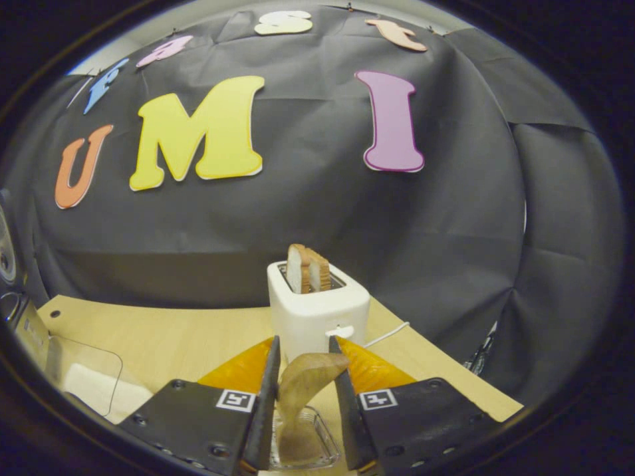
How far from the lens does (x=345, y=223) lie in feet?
1.519

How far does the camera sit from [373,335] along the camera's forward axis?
0.392m

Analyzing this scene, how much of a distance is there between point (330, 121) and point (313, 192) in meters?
0.177

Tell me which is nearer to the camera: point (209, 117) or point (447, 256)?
point (209, 117)

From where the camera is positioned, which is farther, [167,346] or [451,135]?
[451,135]

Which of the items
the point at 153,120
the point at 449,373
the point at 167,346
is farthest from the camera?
the point at 153,120

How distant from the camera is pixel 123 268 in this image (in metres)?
0.407

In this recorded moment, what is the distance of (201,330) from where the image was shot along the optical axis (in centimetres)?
38.6

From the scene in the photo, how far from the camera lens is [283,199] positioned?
0.428 metres

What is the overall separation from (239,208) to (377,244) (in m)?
0.318

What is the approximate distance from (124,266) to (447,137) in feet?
3.034

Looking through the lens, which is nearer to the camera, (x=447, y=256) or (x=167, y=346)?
(x=167, y=346)

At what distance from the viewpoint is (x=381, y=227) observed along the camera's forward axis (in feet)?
1.587

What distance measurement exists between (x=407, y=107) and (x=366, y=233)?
36.3cm

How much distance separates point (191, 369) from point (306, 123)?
1.874ft

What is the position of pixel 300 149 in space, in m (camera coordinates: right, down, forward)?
(-0.031, -0.201, 0.407)

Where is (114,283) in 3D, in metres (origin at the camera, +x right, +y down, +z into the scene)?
(-0.585, 0.131, 0.412)

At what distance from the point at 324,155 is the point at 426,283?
43.1 centimetres

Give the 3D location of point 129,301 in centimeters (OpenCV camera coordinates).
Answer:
(-55.2, 19.7, 43.7)

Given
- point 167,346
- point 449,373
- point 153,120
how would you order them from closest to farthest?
point 449,373 → point 167,346 → point 153,120

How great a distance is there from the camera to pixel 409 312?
531 millimetres

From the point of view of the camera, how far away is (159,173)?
0.391 meters

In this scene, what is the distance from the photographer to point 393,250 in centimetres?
51.2
